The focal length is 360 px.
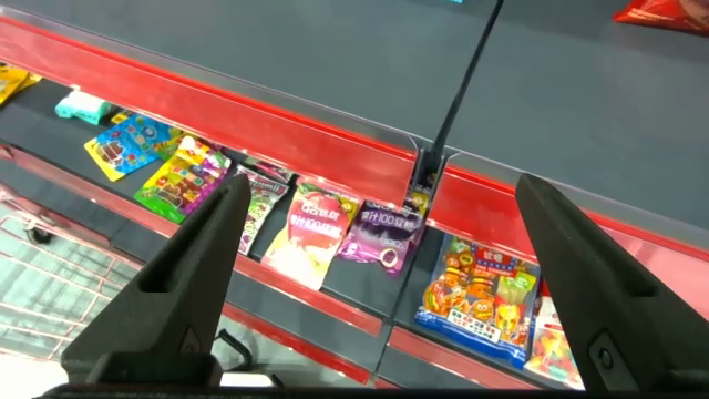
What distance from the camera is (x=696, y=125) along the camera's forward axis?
203mm

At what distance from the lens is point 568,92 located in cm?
21.9

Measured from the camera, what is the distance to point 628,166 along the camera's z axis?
0.187 m

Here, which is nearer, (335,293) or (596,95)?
(596,95)

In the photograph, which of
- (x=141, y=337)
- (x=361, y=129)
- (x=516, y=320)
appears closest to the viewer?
(x=141, y=337)

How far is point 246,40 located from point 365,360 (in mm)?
786

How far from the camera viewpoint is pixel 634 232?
174 mm

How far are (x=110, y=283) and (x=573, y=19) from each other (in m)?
1.309

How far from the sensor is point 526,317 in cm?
53.3

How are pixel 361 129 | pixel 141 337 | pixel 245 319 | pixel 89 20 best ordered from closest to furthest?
pixel 141 337 < pixel 361 129 < pixel 89 20 < pixel 245 319

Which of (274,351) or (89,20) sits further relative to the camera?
(274,351)

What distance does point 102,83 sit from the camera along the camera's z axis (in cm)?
27.9

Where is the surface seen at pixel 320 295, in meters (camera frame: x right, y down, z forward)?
(-0.046, 0.158, 0.585)

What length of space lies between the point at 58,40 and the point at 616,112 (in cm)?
39.1

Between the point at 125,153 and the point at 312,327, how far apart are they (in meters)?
0.567

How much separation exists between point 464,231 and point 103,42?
29.2 centimetres

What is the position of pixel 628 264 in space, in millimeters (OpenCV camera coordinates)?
(64, 15, 81)

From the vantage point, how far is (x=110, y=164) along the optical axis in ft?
2.328

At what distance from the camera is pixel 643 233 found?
173 millimetres

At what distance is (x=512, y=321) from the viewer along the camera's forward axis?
525 millimetres

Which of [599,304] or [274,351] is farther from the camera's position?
[274,351]

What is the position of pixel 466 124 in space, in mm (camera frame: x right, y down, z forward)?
(68, -42, 205)

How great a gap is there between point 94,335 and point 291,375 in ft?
3.276
